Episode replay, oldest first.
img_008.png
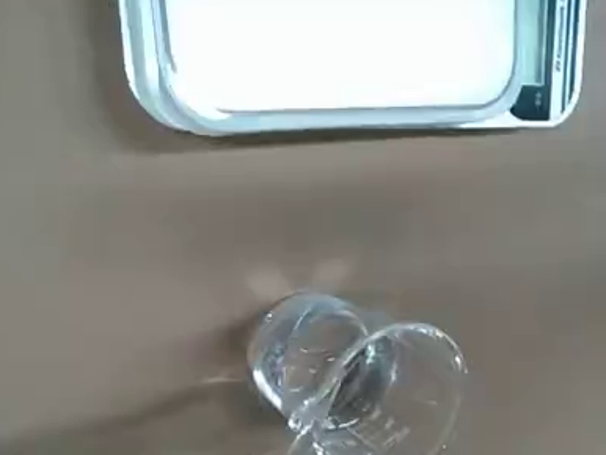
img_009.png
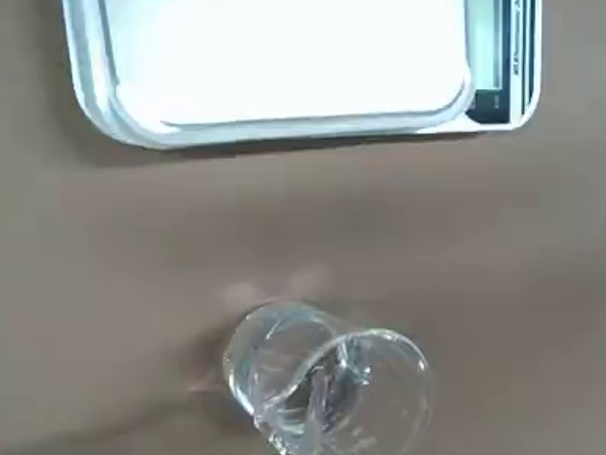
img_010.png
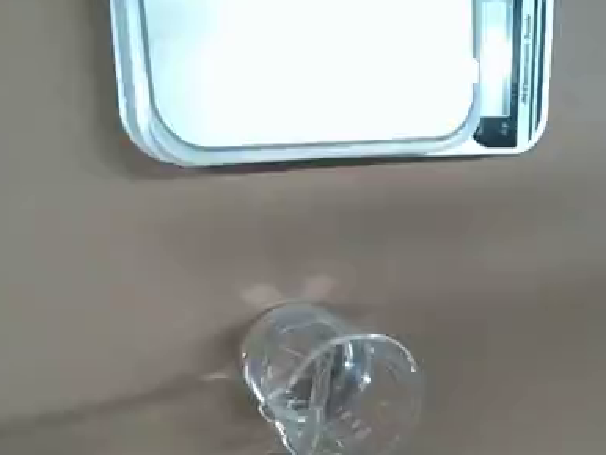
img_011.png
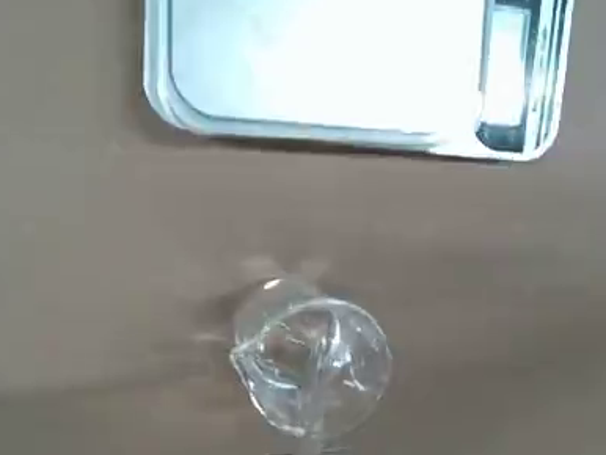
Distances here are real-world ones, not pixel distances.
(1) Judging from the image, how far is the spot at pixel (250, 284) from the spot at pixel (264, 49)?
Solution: approx 11.1 cm
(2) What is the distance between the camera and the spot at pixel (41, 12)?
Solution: Roughly 27.5 cm from the viewpoint.
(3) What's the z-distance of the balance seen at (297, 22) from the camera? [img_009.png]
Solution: It's roughly 22.0 cm from the lens.
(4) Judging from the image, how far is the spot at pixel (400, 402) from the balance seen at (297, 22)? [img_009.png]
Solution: I'd say 15.6 cm.
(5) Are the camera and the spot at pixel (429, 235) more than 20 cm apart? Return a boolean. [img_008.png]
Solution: True
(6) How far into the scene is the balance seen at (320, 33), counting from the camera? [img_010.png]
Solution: It's 24.6 cm away.
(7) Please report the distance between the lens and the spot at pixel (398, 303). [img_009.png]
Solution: Maybe 28.7 cm.
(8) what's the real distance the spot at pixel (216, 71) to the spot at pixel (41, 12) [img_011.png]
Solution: It's about 8.2 cm.
